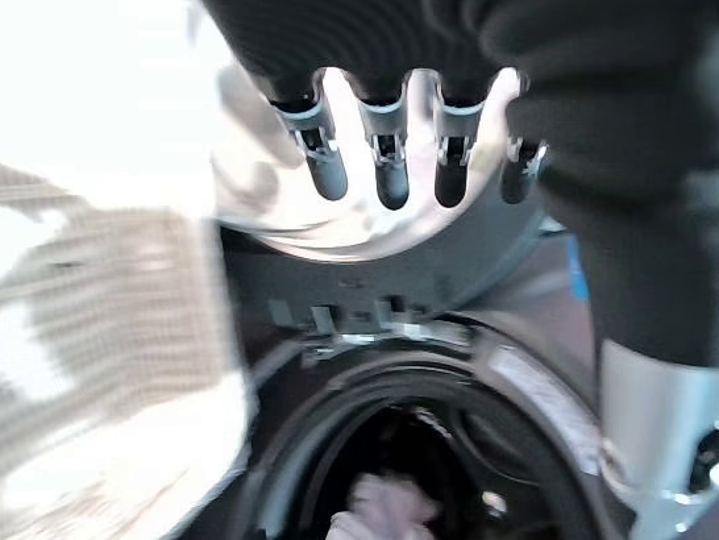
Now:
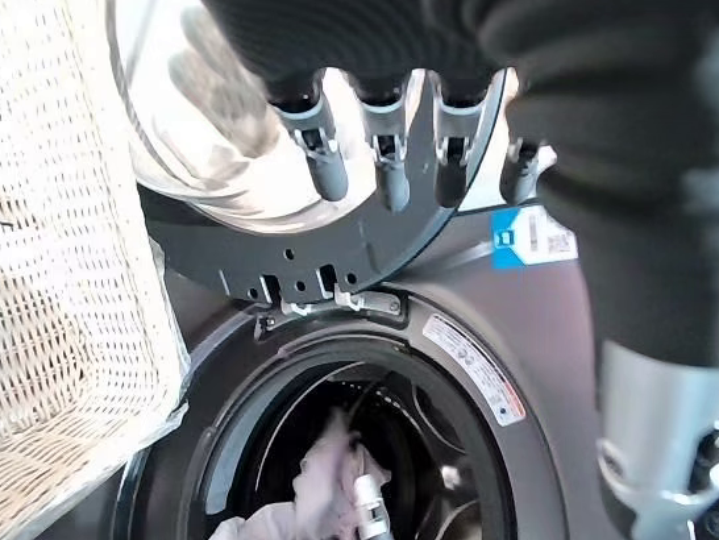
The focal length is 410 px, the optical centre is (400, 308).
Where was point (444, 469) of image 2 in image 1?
[487, 496]
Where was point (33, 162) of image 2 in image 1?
[100, 198]
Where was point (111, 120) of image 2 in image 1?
[183, 153]
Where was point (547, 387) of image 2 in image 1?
hidden
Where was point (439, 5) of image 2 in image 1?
on the gripper
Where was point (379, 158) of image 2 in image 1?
on the gripper
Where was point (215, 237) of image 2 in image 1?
[272, 268]
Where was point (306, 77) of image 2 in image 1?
on the gripper
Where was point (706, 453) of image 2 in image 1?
on the gripper
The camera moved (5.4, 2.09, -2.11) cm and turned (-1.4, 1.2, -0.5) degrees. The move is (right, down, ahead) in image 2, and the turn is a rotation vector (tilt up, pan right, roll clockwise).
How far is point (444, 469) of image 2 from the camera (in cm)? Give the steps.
In image 1: (487, 496)
Lens distortion: small
Corrected for the turn = (487, 496) rotated by (1.4, -1.2, 0.5) degrees = (476, 484)
Parallax in x = 476 - 444 = 32 px
Pixels from centre = 476 - 400 = 76 px
Depth = (focal length * move right - pixels from centre * move ahead) / parallax = (410 * 5.4 - 76 * (-2.11)) / 32 = (2214 - (-160.36)) / 32 = 2374.36 / 32 = 74.2 cm
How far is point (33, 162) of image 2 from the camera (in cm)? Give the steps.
In image 1: (100, 198)
Lens distortion: small
Corrected for the turn = (100, 198) rotated by (1.4, -1.2, 0.5) degrees = (85, 183)
Parallax in x = 85 - 33 = 52 px
Pixels from centre = 85 - 400 = -315 px
Depth = (focal length * move right - pixels from centre * move ahead) / parallax = (410 * 5.4 - (-315) * (-2.11)) / 52 = (2214 - 664.65) / 52 = 1549.35 / 52 = 29.8 cm
